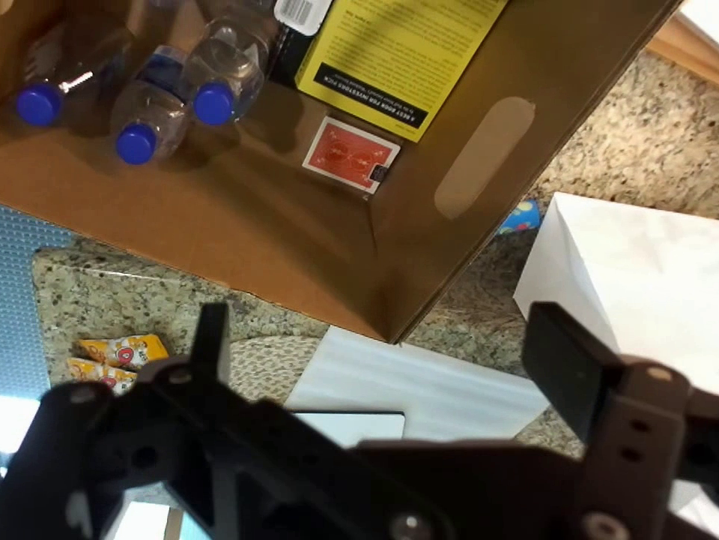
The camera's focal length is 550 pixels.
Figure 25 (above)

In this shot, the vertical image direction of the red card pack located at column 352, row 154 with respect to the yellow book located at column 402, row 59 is down.
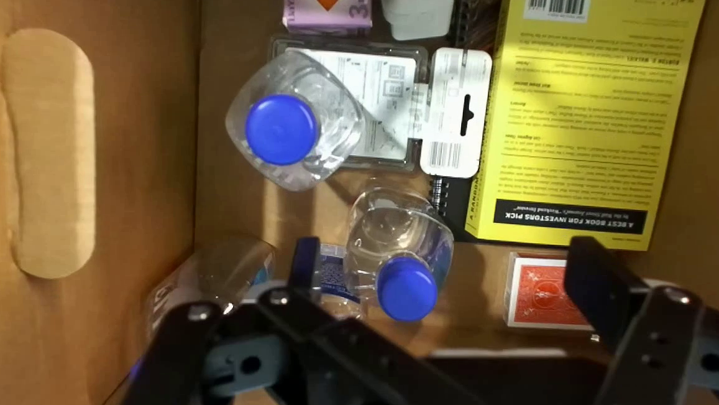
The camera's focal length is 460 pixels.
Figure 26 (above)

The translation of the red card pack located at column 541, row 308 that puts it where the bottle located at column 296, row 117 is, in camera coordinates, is 18.5 cm to the left, 12.4 cm up and 21.4 cm back.
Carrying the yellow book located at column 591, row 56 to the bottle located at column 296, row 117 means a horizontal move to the left in the frame.
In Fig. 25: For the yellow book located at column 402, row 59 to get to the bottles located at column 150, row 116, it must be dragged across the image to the left.
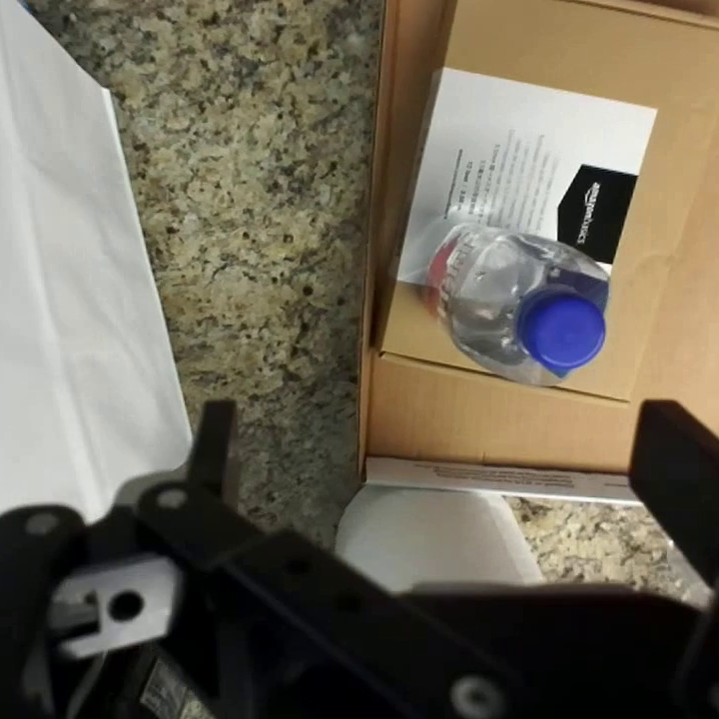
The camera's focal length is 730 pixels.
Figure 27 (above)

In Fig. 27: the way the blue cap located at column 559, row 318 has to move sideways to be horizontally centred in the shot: left.
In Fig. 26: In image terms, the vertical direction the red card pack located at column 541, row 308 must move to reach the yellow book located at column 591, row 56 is up.
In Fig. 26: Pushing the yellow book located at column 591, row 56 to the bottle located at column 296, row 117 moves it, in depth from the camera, closer
